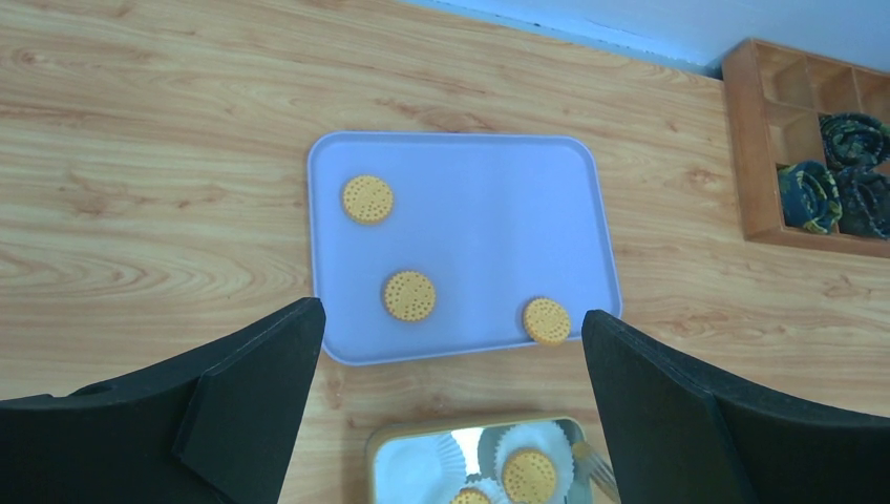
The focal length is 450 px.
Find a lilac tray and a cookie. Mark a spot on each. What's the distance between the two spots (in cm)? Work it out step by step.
Lilac tray: pixel (495, 226), depth ≈ 46.7 cm
Cookie: pixel (368, 200), depth ≈ 43.2 cm
Difference in the image plane ≈ 12.6 cm
Depth difference = 46.7 - 43.2 = 3.5 cm
Straight-line distance = √(difference in the image plane² + depth difference²) = √(12.6² + 3.5²) = 13.1 cm
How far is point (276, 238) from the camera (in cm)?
40.9
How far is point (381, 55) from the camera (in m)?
0.481
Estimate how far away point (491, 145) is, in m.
0.488
